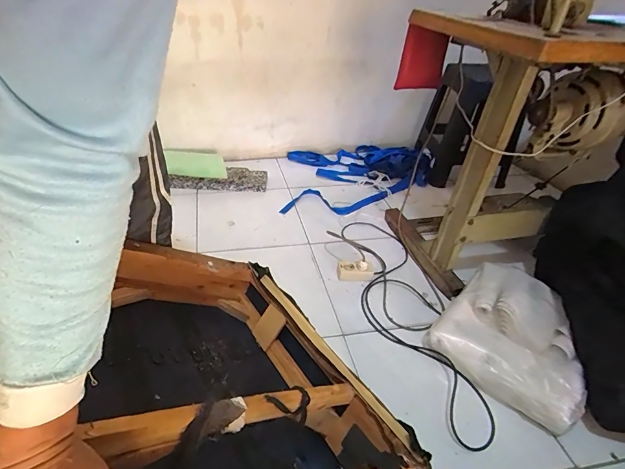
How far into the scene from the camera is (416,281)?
4.001 ft

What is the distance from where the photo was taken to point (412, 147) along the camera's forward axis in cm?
183.0

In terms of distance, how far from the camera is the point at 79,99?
0.632ft

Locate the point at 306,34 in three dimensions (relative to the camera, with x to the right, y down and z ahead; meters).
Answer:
(-0.032, -0.819, 1.511)

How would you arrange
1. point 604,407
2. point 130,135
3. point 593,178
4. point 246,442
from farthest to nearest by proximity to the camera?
point 593,178 > point 604,407 > point 246,442 > point 130,135

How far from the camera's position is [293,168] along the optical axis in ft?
5.680

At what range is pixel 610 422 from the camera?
871 mm

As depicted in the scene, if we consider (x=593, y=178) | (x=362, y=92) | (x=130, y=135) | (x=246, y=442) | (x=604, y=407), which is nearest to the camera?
(x=130, y=135)

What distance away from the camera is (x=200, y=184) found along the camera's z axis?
150.6cm

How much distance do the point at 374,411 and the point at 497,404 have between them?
16.76 inches

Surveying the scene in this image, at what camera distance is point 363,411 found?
0.690 meters

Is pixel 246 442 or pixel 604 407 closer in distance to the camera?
pixel 246 442

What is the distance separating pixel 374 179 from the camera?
5.497ft

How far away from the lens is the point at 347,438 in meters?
0.690

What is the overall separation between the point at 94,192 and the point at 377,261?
1.096m

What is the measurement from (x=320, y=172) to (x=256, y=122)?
374 millimetres

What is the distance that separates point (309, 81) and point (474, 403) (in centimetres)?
139.3

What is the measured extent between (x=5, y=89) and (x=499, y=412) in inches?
42.15

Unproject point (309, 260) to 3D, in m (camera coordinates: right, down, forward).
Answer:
(-0.015, 0.086, 1.233)

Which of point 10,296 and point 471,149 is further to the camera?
point 471,149

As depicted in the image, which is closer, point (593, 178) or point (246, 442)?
point (246, 442)

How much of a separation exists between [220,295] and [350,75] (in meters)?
1.225

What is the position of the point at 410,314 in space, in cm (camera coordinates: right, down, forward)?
(27.9, 23.2, 109.8)
